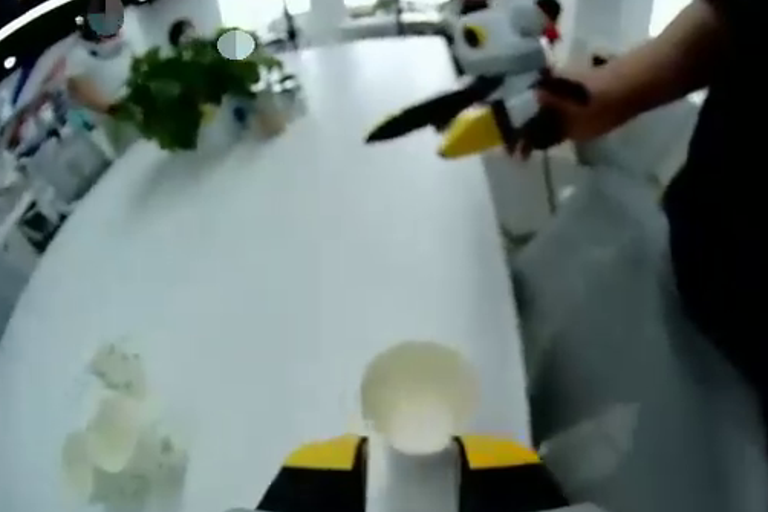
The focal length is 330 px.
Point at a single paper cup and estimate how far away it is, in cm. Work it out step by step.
Pixel: (419, 399)
Endpoints: (380, 435), (456, 351)
Apparent span = √((456 − 380)² + (435 − 351)²) = 113 px
Actual span ≈ 6.8 cm
Depth = focal length × actual span / apparent span = 330 × 6.8 / 113 = 19.9 cm
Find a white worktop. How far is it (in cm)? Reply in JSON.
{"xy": [260, 245], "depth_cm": 40.4}
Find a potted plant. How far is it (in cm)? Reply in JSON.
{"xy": [185, 84], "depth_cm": 40.1}
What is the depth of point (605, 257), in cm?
24.4
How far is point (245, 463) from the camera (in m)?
0.243
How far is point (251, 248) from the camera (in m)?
0.402
